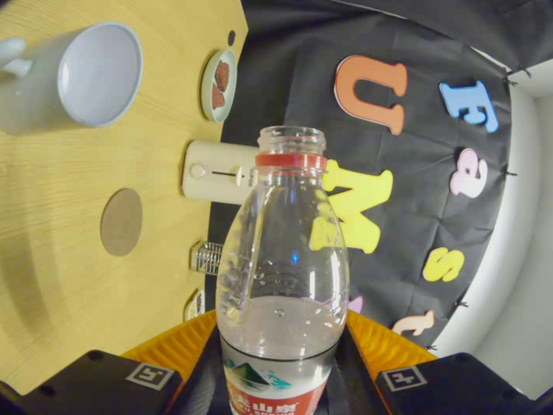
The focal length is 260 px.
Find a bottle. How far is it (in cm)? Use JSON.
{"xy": [282, 295], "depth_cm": 9.5}
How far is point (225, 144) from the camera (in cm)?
46.0
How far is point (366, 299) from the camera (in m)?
1.033
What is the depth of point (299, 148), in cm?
10.3
